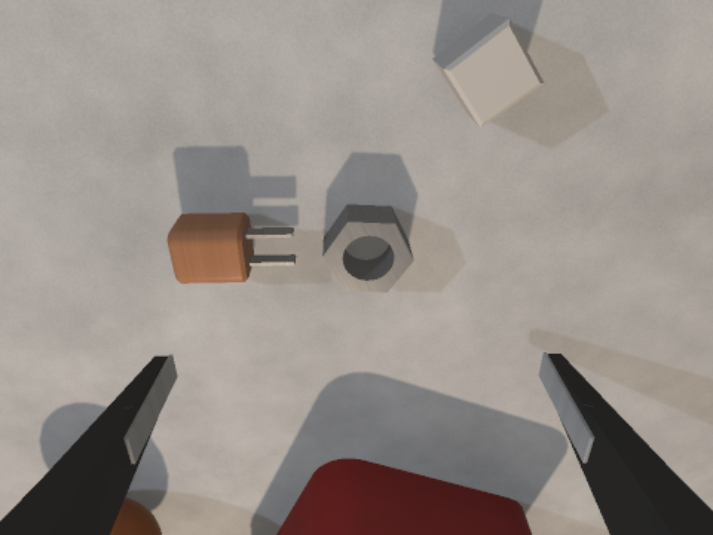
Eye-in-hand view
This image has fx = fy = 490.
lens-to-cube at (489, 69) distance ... 15.4 cm
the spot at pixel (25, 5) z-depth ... 16.1 cm
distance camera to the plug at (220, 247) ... 18.4 cm
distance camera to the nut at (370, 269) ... 20.8 cm
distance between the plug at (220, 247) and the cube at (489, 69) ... 11.3 cm
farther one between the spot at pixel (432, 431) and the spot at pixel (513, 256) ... the spot at pixel (432, 431)
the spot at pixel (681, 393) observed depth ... 26.6 cm
